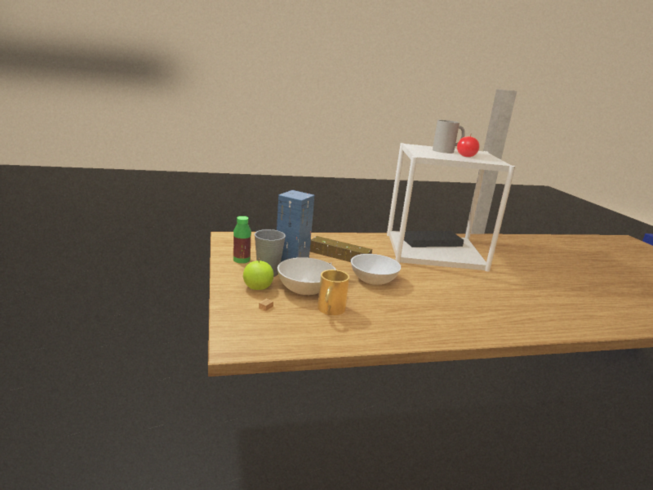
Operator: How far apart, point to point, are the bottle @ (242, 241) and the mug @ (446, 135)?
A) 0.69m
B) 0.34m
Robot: A
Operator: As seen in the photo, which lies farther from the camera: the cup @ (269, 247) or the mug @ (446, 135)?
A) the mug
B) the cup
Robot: A
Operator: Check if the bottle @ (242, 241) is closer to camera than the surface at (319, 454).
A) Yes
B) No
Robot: A
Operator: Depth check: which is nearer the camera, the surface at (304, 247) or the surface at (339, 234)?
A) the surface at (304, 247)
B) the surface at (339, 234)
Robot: A
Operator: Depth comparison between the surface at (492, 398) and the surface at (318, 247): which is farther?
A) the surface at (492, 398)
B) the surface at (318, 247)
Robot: A
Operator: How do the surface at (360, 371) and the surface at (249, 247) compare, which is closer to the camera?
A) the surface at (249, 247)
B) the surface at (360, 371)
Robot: A
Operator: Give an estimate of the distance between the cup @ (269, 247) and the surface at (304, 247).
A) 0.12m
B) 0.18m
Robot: A
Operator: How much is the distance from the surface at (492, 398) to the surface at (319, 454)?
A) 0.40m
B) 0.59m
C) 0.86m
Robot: C
